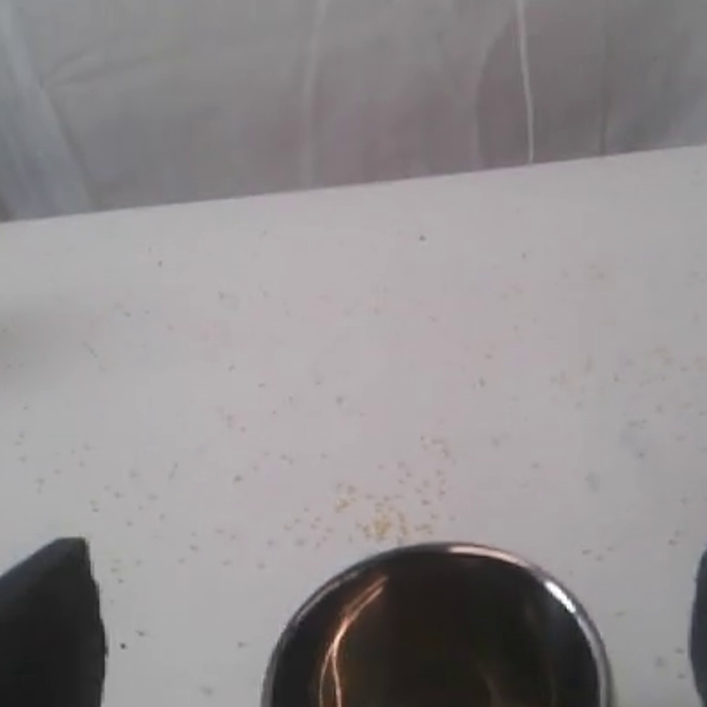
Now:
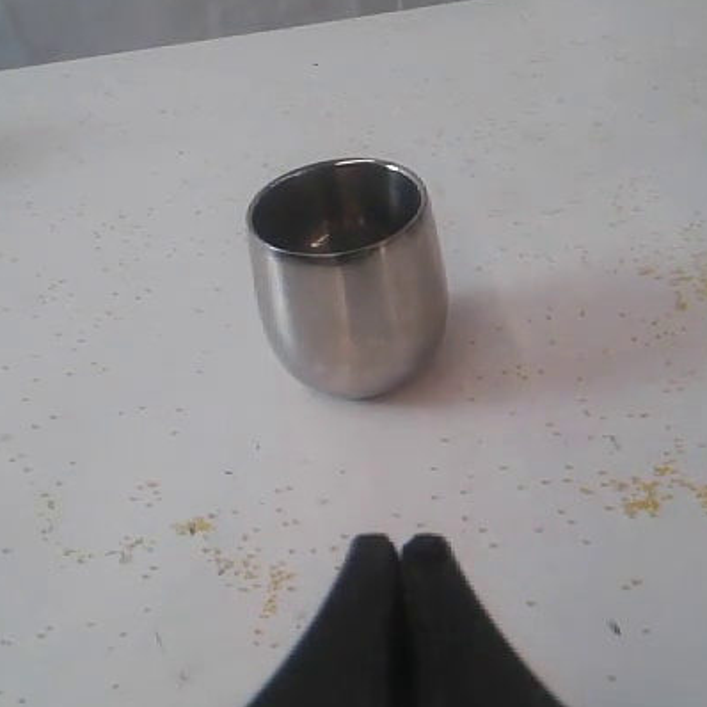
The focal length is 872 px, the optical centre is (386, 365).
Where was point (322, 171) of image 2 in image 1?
[419, 564]
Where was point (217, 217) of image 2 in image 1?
[264, 491]
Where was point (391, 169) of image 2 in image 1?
[547, 588]
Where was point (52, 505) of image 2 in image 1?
out of view
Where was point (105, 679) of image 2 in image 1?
out of view
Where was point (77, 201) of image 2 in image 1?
[83, 438]
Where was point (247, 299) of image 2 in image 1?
hidden
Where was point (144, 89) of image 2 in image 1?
[204, 260]
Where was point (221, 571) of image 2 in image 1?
out of view
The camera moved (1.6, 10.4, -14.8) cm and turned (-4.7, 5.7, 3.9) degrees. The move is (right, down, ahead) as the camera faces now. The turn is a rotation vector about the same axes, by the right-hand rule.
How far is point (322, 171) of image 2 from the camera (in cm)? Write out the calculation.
Match in image 1: (419, 564)
Lens distortion: small
With the camera's turn undone = (419, 564) rotated by (4.7, -5.7, -3.9) degrees = (343, 490)
Parallax in y = 490 - 171 = 319 px
Pixels from centre = 490 - 365 = 125 px
Depth = (focal length * move down - pixels from centre * move ahead) / parallax = (872 * 10.4 - 125 * (-14.8)) / 319 = (9068.8 - (-1850)) / 319 = 10918.8 / 319 = 34.2 cm
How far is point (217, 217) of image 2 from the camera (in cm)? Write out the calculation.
Match in image 1: (264, 491)
Lens distortion: small
With the camera's turn undone = (264, 491) rotated by (4.7, -5.7, -3.9) degrees = (182, 431)
Parallax in y = 431 - 217 = 214 px
Pixels from centre = 431 - 365 = 66 px
Depth = (focal length * move down - pixels from centre * move ahead) / parallax = (872 * 10.4 - 66 * (-14.8)) / 214 = (9068.8 - (-976.8)) / 214 = 10045.6 / 214 = 46.9 cm
